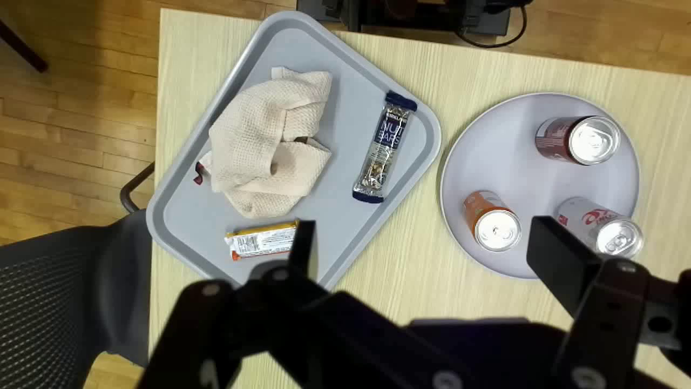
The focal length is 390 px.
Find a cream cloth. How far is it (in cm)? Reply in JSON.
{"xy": [265, 169], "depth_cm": 53.2}
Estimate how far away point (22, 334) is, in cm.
74.9
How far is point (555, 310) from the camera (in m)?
0.593
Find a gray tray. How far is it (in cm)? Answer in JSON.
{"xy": [192, 215], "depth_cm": 62.1}
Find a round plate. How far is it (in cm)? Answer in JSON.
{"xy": [495, 161], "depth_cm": 55.6}
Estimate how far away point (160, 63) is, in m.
0.581
